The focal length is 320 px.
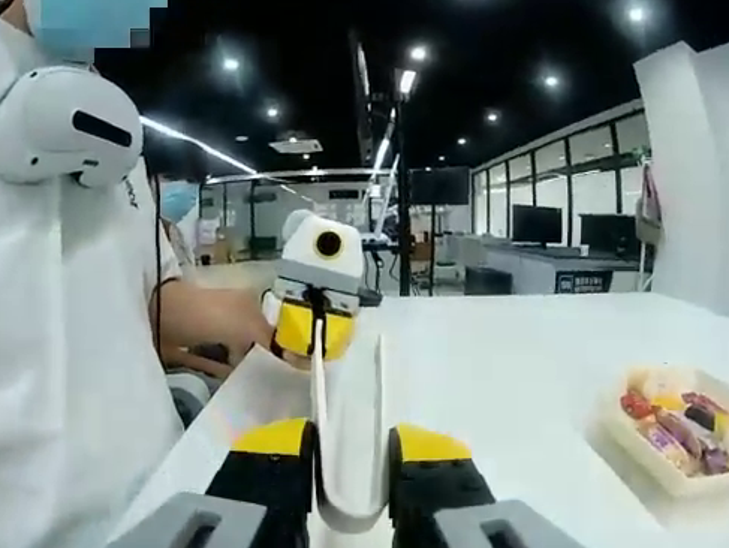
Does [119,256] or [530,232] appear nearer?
[119,256]

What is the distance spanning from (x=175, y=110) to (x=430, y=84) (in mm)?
3333

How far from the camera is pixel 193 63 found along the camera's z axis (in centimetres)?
241.0

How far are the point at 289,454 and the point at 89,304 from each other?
202 mm

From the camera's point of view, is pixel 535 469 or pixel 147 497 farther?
pixel 535 469

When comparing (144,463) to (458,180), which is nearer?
(144,463)

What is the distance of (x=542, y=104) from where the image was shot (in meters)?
3.161

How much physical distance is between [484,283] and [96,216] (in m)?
2.807

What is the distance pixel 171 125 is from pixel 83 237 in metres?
4.955

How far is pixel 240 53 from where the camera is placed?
241.6 centimetres

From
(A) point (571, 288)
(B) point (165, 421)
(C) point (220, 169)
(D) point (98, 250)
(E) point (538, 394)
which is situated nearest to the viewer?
(D) point (98, 250)

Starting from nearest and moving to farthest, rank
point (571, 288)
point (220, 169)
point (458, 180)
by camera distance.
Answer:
point (571, 288)
point (458, 180)
point (220, 169)

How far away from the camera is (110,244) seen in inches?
8.07

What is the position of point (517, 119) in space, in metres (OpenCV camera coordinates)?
(2.198, -2.203, 3.716)

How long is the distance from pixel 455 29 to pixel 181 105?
3.421 meters

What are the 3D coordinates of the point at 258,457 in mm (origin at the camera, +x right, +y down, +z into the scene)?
(-29, 52, 74)

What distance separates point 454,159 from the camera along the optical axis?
535.1 centimetres

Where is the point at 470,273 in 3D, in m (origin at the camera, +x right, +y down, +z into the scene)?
(0.993, -0.010, 2.826)

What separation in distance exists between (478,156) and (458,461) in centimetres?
598.5

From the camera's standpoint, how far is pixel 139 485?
0.478 feet

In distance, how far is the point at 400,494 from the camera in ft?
0.216

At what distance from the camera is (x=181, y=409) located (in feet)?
1.314

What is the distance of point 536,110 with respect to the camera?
3346mm
